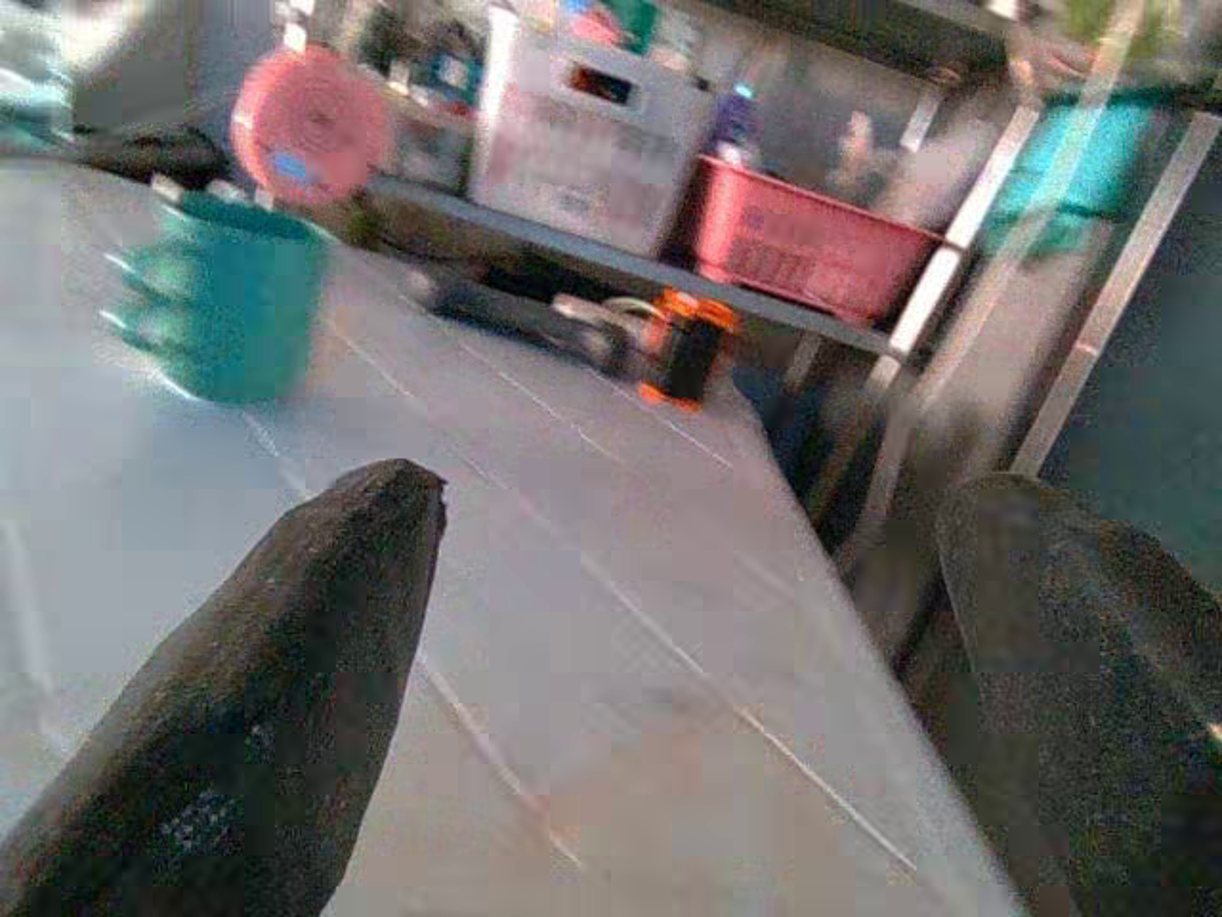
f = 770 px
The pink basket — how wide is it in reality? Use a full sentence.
The pink basket is roughly 11.9 cm across.

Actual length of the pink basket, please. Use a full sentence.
The estimated length of the pink basket is 26.3 cm.

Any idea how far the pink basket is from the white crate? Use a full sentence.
The pink basket and the white crate sit about 27.4 cm from each other.

